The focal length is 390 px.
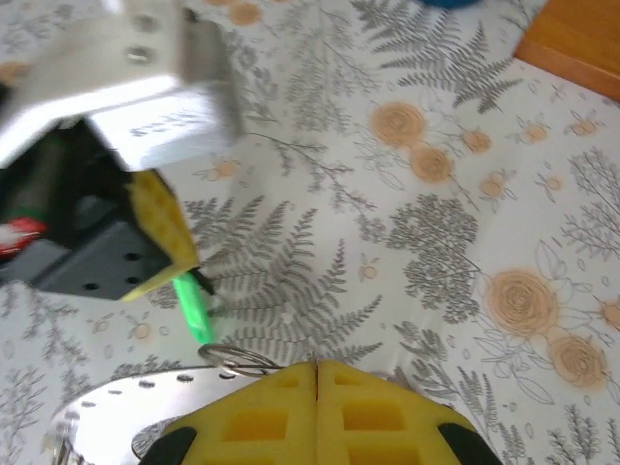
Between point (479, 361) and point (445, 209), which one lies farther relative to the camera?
point (445, 209)

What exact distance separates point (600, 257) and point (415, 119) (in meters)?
0.151

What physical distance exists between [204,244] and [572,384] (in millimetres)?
232

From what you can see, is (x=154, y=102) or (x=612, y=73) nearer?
(x=154, y=102)

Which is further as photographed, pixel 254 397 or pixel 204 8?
pixel 204 8

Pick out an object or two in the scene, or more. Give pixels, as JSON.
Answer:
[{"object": "keyring", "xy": [233, 358]}]

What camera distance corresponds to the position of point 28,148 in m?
0.126

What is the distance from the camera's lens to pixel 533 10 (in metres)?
0.326

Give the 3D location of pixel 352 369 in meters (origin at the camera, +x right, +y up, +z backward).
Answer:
(0.009, -0.030, -0.084)

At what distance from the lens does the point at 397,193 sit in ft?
0.869

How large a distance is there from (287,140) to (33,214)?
19.6cm

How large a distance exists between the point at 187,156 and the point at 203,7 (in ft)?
0.965

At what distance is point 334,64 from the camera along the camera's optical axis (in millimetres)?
314

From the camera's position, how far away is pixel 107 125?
111 mm

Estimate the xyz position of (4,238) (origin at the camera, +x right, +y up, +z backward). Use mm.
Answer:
(-88, -2, -111)

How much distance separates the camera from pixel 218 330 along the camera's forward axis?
23.5cm

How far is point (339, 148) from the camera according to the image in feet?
0.925

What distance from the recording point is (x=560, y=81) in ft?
0.967
